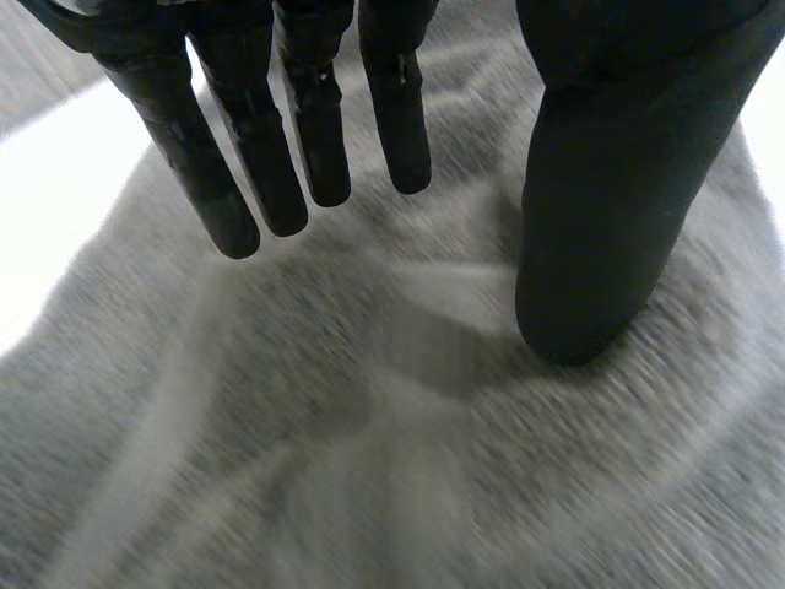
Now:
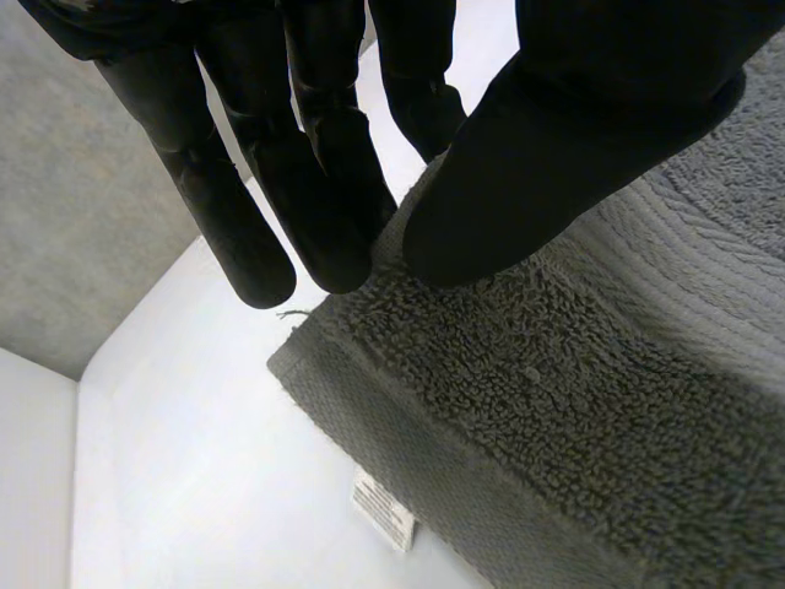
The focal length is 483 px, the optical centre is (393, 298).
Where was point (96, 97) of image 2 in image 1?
out of view
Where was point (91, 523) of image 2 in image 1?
out of view
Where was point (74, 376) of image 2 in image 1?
out of view
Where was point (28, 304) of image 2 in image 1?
out of view
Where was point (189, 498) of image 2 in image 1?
out of view
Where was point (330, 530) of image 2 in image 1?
out of view
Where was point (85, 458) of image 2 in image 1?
out of view
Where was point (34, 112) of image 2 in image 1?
out of view
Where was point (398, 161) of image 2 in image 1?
[109, 209]
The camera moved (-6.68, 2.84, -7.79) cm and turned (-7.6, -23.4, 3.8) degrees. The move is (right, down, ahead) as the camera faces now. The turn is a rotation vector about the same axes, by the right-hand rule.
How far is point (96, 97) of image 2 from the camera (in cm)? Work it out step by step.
In image 1: out of view, so can't triangulate
Depth ≈ 56.6 cm
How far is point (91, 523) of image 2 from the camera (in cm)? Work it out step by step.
In image 1: out of view, so can't triangulate
Depth ≈ 42.0 cm
